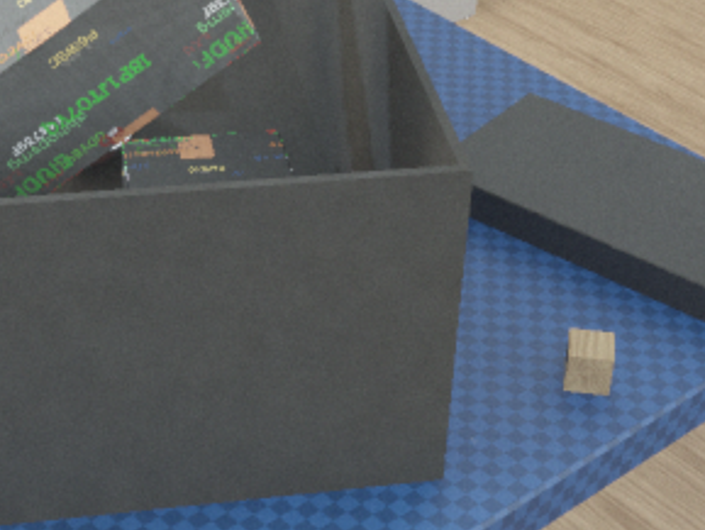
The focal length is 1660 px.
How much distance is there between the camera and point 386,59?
0.797 meters

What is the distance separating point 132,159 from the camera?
91.4 centimetres

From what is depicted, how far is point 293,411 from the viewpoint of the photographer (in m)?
0.731

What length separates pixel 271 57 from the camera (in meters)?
1.084

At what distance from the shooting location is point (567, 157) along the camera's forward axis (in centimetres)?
96.2

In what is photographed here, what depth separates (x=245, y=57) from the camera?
1.082m

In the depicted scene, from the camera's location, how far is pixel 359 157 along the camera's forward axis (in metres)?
0.884
